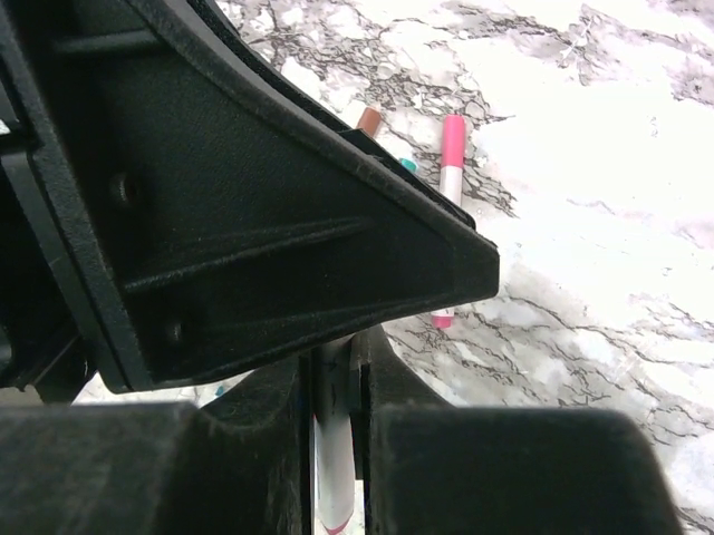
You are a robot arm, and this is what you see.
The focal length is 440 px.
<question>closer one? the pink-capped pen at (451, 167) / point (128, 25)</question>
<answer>I'd say point (128, 25).</answer>
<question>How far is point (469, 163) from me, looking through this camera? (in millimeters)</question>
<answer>Its depth is about 258 millimeters.</answer>
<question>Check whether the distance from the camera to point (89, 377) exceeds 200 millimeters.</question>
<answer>nope</answer>
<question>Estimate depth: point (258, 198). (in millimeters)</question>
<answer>The camera is 84 millimeters from point (258, 198).</answer>
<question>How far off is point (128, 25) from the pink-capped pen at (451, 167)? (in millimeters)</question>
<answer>Looks like 206 millimeters.</answer>
